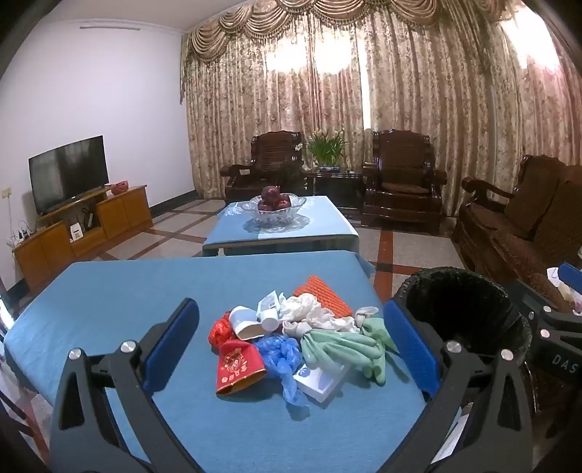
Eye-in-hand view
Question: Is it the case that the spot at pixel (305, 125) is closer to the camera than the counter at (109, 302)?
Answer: Nope

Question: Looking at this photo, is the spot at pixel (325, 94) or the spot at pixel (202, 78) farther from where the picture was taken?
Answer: The spot at pixel (202, 78)

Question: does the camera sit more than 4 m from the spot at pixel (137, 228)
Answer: Nope

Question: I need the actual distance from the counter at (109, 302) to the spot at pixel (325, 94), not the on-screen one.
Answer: 3.02 m

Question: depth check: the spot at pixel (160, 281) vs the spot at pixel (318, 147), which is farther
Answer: The spot at pixel (318, 147)

